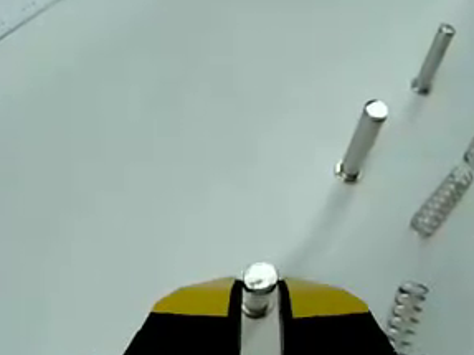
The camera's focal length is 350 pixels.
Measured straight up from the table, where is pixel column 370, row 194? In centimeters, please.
0.0 cm
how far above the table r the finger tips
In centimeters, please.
4.6 cm
